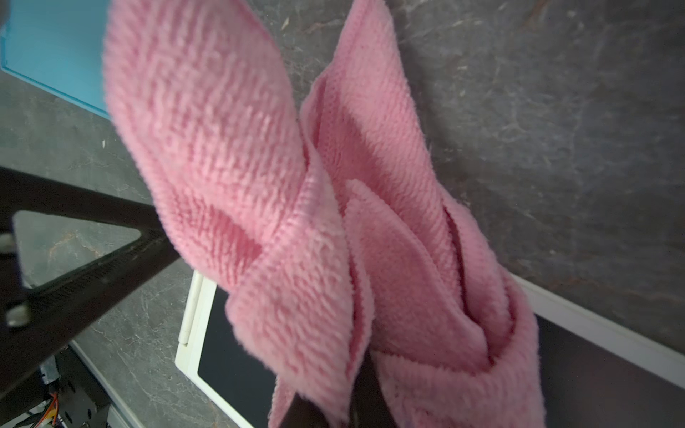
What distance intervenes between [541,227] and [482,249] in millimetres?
25

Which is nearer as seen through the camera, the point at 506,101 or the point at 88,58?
the point at 506,101

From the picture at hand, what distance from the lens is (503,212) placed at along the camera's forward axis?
0.292 feet

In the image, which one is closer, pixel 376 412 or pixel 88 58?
pixel 376 412

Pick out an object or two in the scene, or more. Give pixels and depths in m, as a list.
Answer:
- pink cloth (297, 223): 0.060 m
- screen (229, 351): 0.150 m

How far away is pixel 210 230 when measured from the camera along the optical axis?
0.197 ft

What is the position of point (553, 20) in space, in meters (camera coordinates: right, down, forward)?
(0.072, -0.059, 0.079)

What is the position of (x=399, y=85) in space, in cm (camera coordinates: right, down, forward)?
(2.2, -4.2, 8.7)

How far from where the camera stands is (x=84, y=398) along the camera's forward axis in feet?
0.750

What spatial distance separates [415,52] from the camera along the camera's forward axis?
0.096 metres

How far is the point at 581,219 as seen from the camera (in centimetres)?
8.1

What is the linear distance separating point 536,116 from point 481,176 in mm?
25

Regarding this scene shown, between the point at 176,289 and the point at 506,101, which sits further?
the point at 176,289

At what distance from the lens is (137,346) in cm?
19.6

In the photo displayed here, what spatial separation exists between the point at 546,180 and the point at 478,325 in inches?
2.07

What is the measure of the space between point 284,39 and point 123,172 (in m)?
0.162

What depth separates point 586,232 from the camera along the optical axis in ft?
0.263

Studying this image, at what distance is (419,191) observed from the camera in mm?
86
